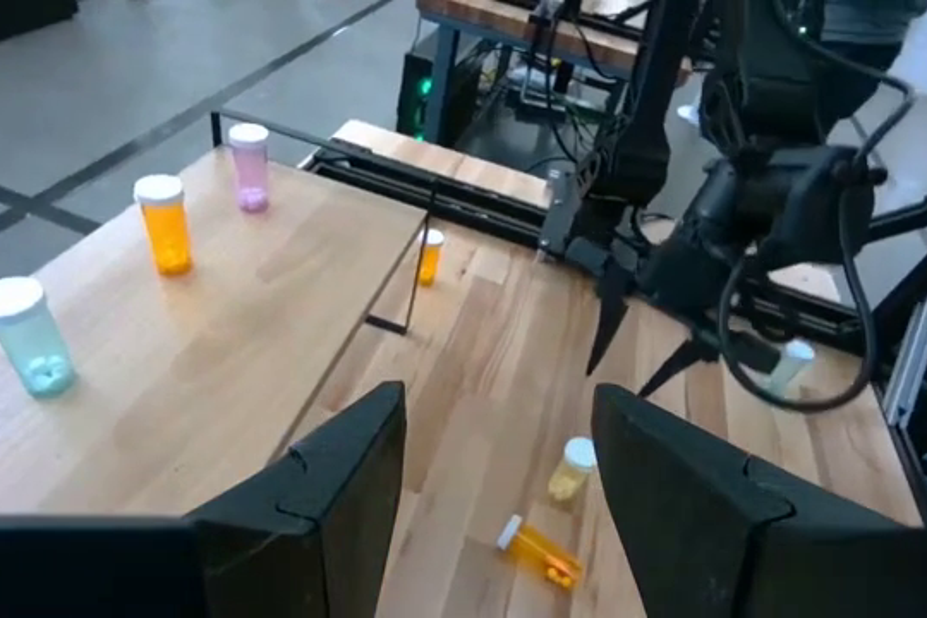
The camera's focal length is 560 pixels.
If the gripper closed right now aiming at the yellow bottle at column 536, row 551, on which side of the yellow bottle at column 536, row 551, from the camera's view, would the gripper close, right or left?
left

Passing an item from the spot of the white cap at column 2, row 301 to the spot of the yellow bottle at column 536, row 551, which image direction does it move: left or right?
right

Would it be correct to say the yellow bottle at column 536, row 551 sits farther from the lens than the white cap at column 2, row 301?
yes

Which direction, left or right, in the camera's frame, would you tell someone to slide the white cap at column 2, row 301 so it sits level with the gripper side to side?
right

Suppose you list the objects from nearest to farthest relative to the camera. Is the white cap at column 2, row 301 listed earlier than the yellow bottle at column 536, row 551?
yes

